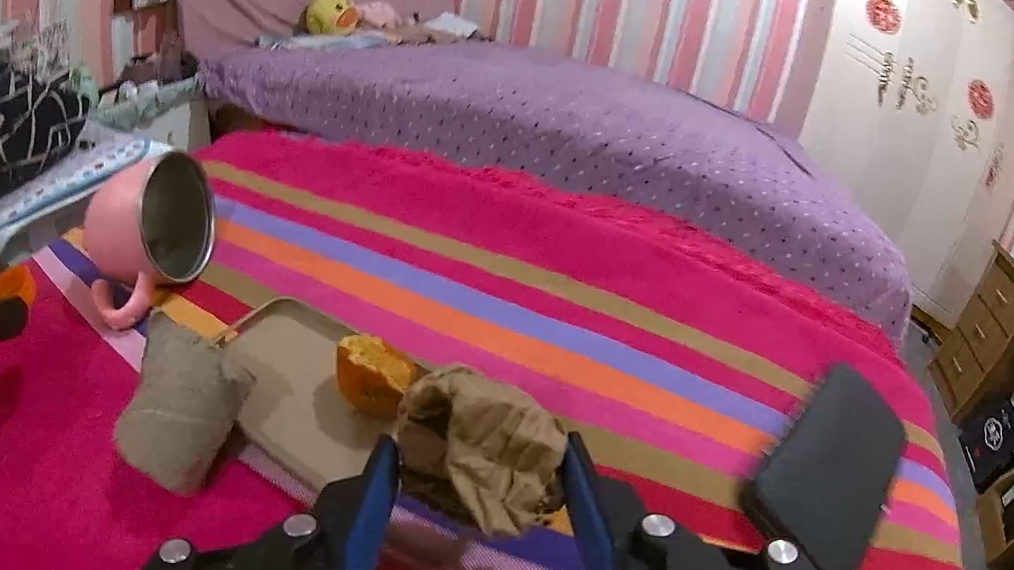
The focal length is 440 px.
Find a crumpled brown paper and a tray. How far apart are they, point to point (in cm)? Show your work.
Crumpled brown paper: at (483, 445), depth ≈ 10.7 cm
Tray: at (292, 389), depth ≈ 17.9 cm
Offset across the image ≈ 8.3 cm
Depth offset = 17.9 − 10.7 = 7.2 cm
Total distance = √(offset across the image² + depth offset²) = √(8.3² + 7.2²) = 11.0 cm
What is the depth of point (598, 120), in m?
0.811
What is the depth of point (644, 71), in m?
2.205
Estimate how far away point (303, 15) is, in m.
1.411
